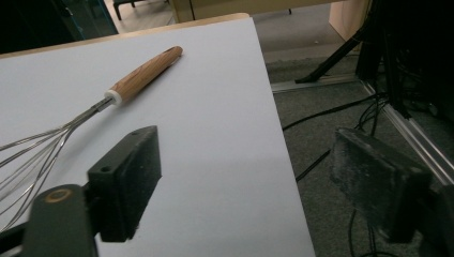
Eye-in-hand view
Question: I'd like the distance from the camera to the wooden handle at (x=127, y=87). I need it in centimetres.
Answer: The depth is 23.3 centimetres.

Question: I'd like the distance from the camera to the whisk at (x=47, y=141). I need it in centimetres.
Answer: The depth is 21.6 centimetres.

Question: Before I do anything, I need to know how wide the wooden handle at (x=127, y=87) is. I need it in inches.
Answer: I'd estimate 0.8 inches.

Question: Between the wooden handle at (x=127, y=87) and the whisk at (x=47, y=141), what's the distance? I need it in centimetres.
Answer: About 8.9 centimetres apart.

